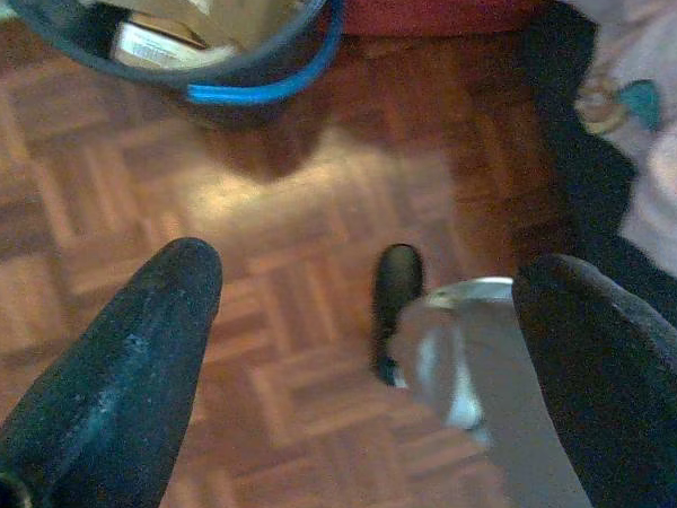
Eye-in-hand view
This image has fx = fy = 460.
The surface at [632, 216] and the surface at [396, 186]: which of them is farther from the lens? surface at [396, 186]
Given the parquet floor at [288, 261] and the surface at [581, 393], return the one closer to the camera. surface at [581, 393]
Find the distance between the surface at [249, 397] and the camera. Measure in meters. Leave out the unit. 0.629
